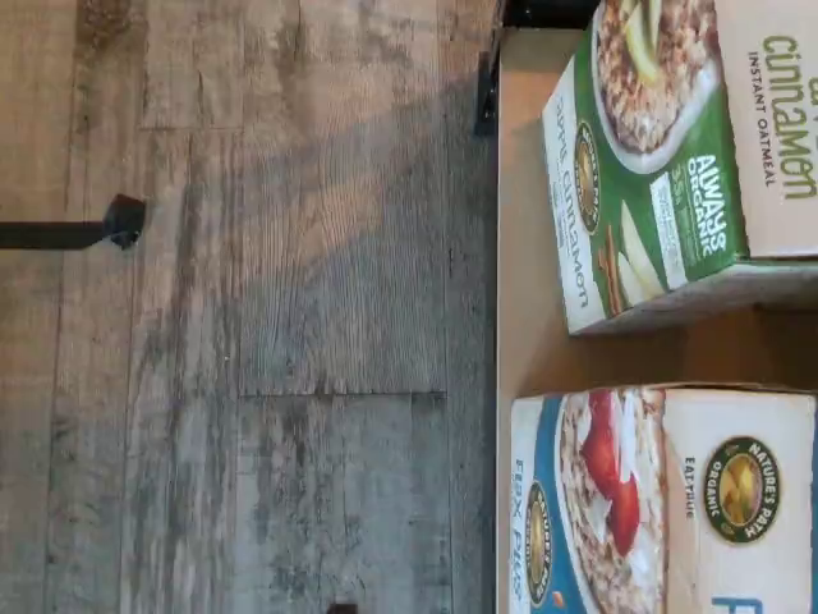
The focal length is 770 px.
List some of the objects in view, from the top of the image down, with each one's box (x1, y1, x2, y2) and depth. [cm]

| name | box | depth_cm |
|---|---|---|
| green oatmeal box | [543, 0, 818, 333] | 24.0 |
| brown cardboard box | [496, 31, 818, 614] | 41.7 |

